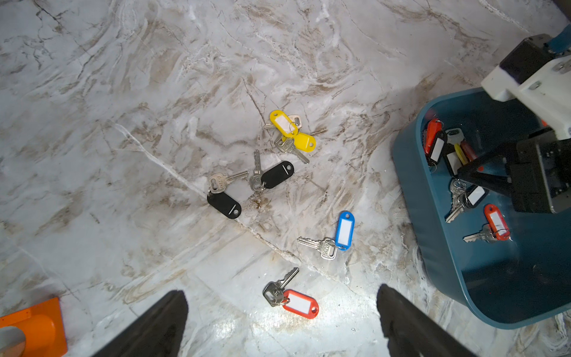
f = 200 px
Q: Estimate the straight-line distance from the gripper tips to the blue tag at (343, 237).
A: 0.187m.
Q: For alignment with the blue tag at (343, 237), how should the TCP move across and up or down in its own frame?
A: Right by 0.080m, down by 0.087m.
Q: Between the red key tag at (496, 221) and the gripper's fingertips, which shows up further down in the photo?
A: The gripper's fingertips.
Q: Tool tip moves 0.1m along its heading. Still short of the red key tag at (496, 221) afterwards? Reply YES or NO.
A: YES.
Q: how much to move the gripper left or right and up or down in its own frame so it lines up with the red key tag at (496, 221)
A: Right by 0.300m, down by 0.079m.
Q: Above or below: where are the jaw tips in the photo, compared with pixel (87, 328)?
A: Above.
